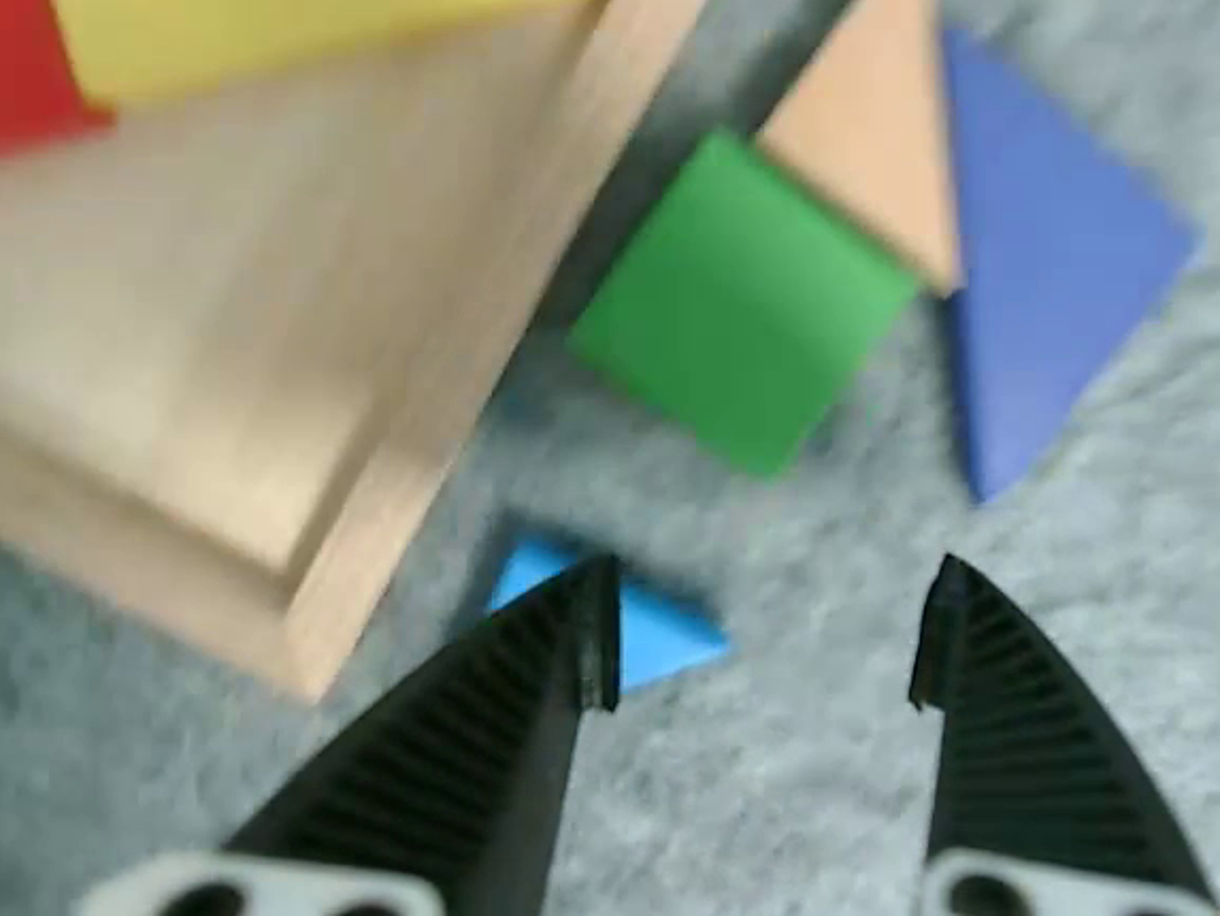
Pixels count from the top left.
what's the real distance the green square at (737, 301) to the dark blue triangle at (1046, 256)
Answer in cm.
4.3 cm
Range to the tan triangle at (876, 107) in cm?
It's 12.9 cm away.
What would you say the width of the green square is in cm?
Approximately 3.6 cm.
